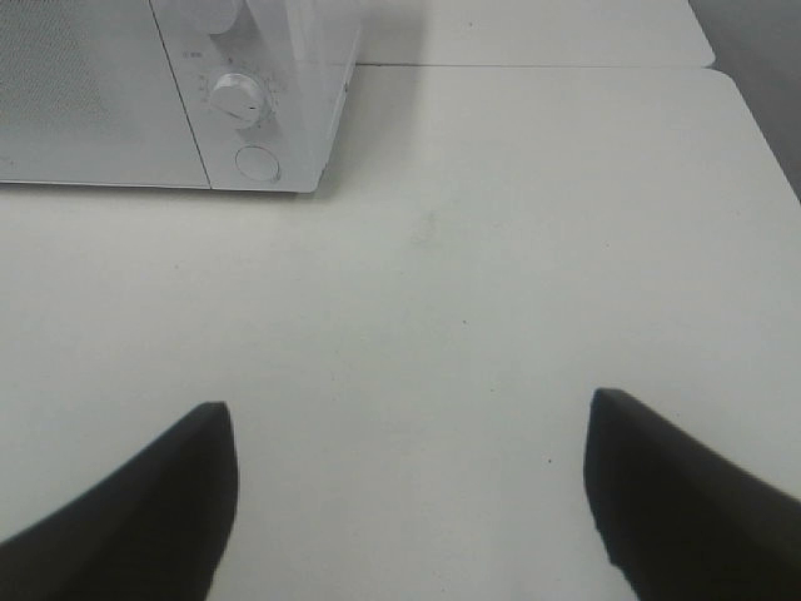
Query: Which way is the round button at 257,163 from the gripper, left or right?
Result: left
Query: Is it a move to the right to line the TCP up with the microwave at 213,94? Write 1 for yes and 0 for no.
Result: 0
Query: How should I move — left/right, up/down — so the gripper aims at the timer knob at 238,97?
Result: 108 mm to the left and 33 mm up
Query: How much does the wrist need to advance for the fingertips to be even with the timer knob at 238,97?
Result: ~362 mm
